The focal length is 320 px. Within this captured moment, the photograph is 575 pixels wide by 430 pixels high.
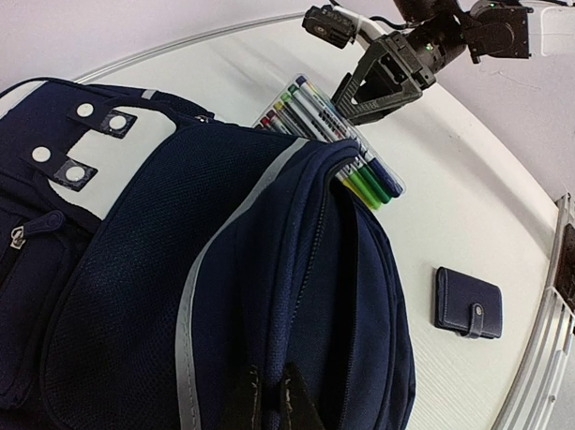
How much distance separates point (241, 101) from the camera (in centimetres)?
42.6

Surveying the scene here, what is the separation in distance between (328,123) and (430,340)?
0.256 metres

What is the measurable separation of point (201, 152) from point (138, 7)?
0.366 m

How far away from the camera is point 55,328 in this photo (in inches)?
5.41

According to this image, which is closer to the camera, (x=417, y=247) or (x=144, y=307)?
(x=144, y=307)

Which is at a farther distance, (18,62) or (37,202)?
(18,62)

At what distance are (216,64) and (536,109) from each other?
0.638m

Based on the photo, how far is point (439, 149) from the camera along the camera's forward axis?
0.489 m

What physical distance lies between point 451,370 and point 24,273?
40.9 cm

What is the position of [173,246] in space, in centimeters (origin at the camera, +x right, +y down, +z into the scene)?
(-6.6, 1.8, 17.5)

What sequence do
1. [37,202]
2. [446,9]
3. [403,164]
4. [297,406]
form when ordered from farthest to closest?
[403,164] → [446,9] → [37,202] → [297,406]

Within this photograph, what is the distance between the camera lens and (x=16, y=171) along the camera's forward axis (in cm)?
17.5

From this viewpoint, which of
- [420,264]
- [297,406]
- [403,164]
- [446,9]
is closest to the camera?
[297,406]

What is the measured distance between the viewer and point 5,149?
0.576 ft

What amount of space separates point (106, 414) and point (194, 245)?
0.107 m

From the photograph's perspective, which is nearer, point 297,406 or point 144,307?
point 297,406

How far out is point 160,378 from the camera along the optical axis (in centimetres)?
13.1

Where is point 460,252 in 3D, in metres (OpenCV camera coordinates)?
(0.234, 0.051, 0.388)

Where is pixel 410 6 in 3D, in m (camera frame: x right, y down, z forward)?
(0.134, -0.223, 0.275)

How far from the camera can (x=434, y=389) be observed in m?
0.286

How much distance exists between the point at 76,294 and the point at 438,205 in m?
0.433

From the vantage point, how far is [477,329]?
12.34 inches

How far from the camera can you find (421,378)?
290mm
